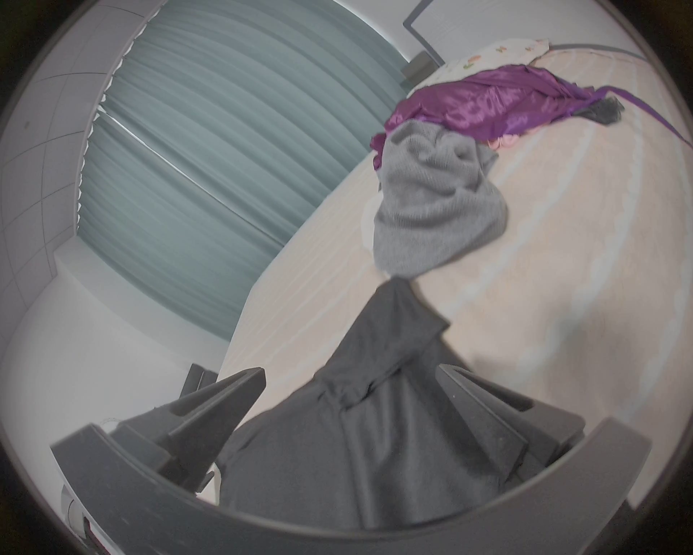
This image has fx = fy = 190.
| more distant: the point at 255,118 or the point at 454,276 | The point at 255,118. |
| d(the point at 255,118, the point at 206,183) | 24 inches. |
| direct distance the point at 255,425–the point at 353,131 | 60 inches. |
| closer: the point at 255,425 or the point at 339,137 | The point at 255,425. |
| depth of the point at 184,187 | 43 inches. |
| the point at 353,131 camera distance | 43 inches. |
